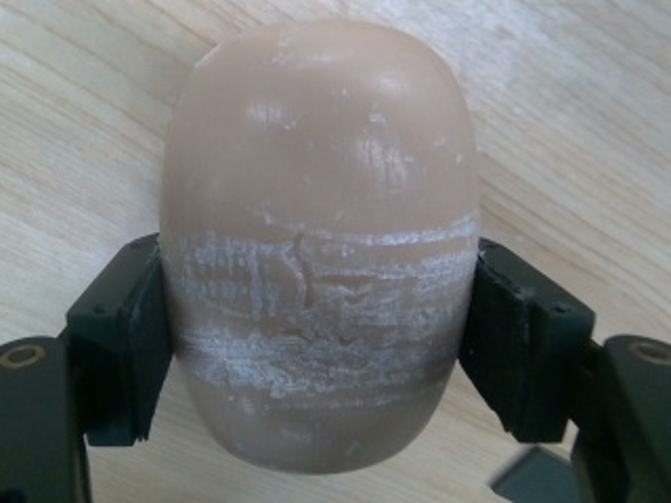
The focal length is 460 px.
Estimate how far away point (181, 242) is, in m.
0.074
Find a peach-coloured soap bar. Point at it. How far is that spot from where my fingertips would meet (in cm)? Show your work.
Where the fingertips would meet: at (320, 277), depth ≈ 11.2 cm
Peach-coloured soap bar: at (319, 214), depth ≈ 6.7 cm
Ahead = object depth − fingertip depth = 6.7 − 11.2 = -4.5 cm
Right of the fingertips ≈ -0.4 cm
Down from the fingertips ≈ -1.2 cm
Total distance = √(ahead² + right² + down²) = √((-4.5)² + (-0.4)² + (-1.2)²) = 4.7 cm
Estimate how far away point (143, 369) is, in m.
0.071
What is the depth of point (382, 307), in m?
0.072
